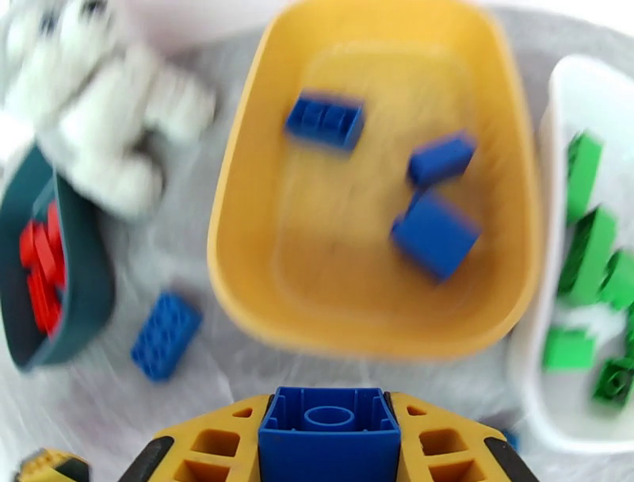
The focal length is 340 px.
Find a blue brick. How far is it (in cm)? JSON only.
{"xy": [432, 233], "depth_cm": 17.3}
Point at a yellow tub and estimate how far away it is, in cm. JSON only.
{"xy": [309, 273], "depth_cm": 21.3}
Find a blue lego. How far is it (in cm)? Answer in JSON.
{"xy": [320, 434], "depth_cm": 5.8}
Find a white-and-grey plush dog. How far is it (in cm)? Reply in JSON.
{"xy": [91, 91], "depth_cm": 16.2}
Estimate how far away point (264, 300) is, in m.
0.18
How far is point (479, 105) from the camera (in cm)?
20.8
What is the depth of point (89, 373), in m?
0.24
